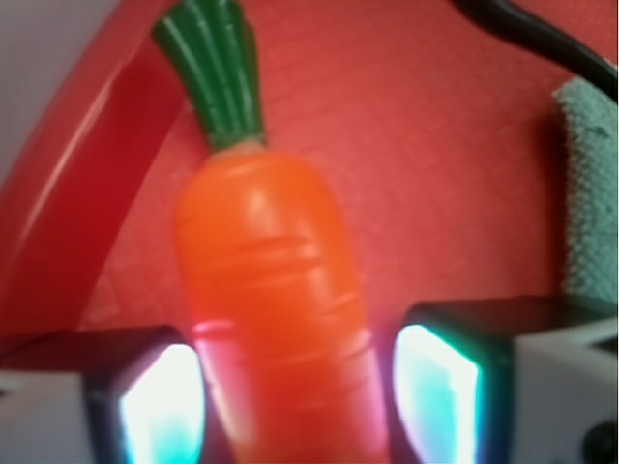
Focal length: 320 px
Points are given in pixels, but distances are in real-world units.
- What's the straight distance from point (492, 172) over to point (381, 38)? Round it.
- 5 cm.
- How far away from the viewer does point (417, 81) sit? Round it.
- 9 cm.
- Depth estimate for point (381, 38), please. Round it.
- 10 cm.
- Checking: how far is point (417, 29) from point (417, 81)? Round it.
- 2 cm.
